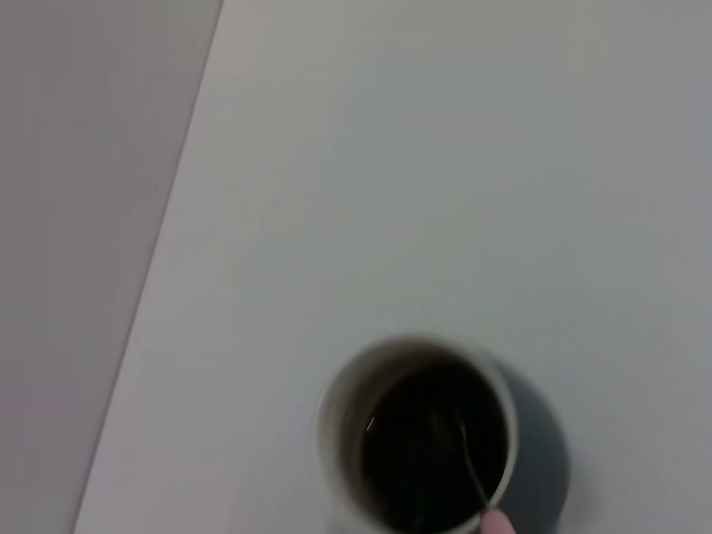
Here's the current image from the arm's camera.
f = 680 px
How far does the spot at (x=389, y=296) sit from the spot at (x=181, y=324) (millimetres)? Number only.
145

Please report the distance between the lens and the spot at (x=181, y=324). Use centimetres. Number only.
43.6

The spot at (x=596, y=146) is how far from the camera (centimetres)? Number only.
35.1

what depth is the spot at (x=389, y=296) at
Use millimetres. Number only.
375

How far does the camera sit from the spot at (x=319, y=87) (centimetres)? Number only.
45.3

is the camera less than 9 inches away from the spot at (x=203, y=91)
no

